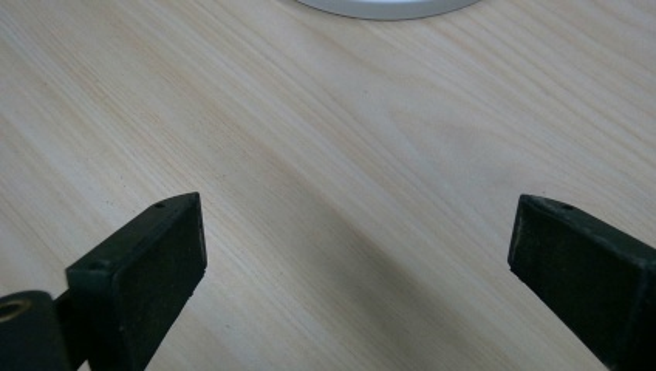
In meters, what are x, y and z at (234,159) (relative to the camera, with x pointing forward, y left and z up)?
(0.166, 0.046, 0.012)

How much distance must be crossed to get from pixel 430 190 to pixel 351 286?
2.27 inches

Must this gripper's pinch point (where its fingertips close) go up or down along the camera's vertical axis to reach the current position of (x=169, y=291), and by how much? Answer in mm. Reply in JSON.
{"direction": "down", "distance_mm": 17}

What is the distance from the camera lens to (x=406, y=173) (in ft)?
0.527

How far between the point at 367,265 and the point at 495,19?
5.59 inches

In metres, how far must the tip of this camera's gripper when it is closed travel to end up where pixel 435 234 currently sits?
0.061

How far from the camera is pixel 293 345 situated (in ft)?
0.489

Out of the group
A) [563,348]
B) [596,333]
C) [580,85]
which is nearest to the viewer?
[596,333]

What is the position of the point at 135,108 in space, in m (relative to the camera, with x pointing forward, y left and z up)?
(0.173, 0.100, 0.040)

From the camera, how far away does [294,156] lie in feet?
0.540

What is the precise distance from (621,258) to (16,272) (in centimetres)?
22.9

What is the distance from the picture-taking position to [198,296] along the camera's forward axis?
154 mm

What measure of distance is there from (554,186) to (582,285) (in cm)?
10.0

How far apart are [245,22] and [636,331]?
19.3 cm

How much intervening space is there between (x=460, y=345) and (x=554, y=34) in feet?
0.523

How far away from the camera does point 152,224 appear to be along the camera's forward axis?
73 mm

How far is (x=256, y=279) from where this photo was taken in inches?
6.10

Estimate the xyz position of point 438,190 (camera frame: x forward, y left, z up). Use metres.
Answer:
(0.158, -0.052, -0.003)

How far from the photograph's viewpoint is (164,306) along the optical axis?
73mm

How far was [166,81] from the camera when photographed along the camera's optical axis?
0.175 m

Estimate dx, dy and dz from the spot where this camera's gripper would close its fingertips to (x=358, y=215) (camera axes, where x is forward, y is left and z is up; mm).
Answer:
(46, -6, -8)

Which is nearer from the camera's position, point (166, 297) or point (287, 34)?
point (166, 297)

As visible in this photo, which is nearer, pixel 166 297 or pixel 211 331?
pixel 166 297

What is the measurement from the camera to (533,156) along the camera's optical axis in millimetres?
159

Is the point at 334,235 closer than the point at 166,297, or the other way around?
the point at 166,297

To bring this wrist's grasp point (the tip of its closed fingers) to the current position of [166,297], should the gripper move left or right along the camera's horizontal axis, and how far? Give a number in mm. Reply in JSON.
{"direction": "left", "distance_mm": 44}

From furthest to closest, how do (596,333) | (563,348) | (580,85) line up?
(580,85) → (563,348) → (596,333)
